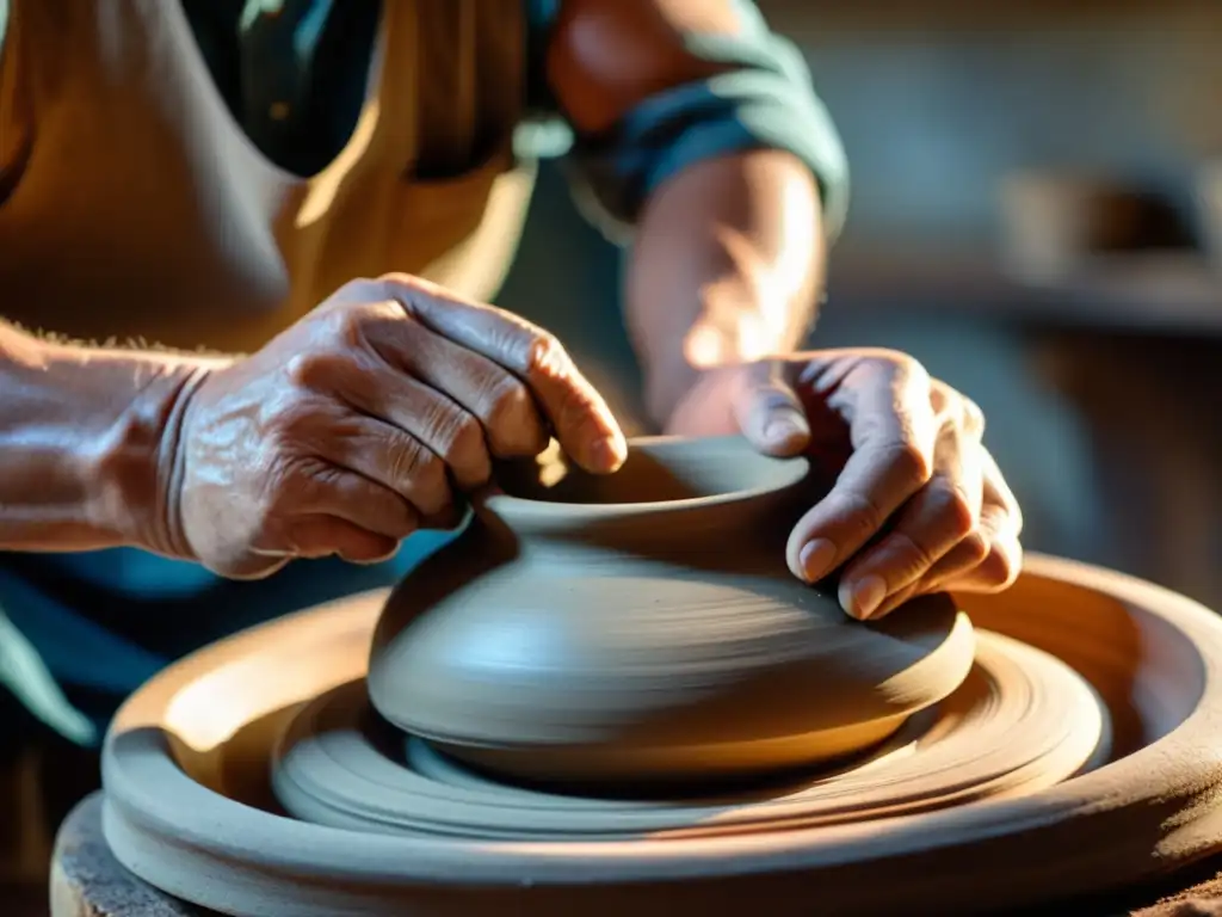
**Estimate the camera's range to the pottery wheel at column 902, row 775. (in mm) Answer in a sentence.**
The range from the camera to the pottery wheel at column 902, row 775 is 713 mm.

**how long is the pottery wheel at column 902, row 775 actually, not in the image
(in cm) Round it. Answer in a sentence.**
The overall length of the pottery wheel at column 902, row 775 works out to 26 cm.

